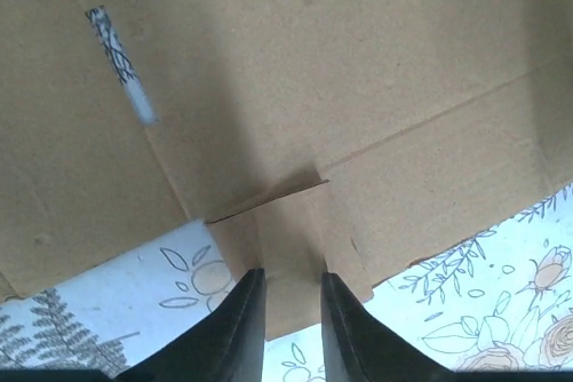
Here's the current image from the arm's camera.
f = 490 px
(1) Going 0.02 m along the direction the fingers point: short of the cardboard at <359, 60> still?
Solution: Yes.
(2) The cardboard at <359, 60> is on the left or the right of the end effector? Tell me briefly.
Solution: Right, that's it.
